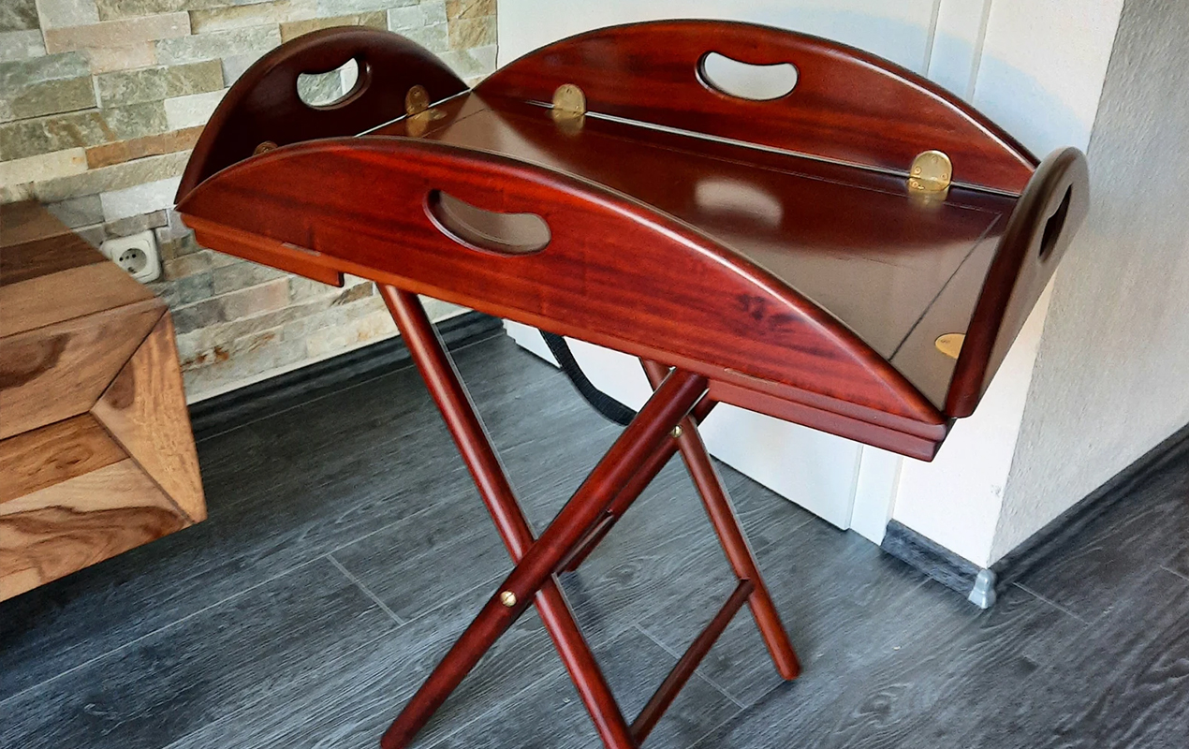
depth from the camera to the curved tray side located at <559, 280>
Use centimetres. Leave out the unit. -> 127.5
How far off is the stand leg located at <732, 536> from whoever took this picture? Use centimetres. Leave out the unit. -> 168.3
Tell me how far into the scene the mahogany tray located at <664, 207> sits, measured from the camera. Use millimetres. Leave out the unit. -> 1437
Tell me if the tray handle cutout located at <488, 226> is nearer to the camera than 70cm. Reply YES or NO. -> NO.
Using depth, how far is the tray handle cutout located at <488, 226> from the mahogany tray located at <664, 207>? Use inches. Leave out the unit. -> 6.2
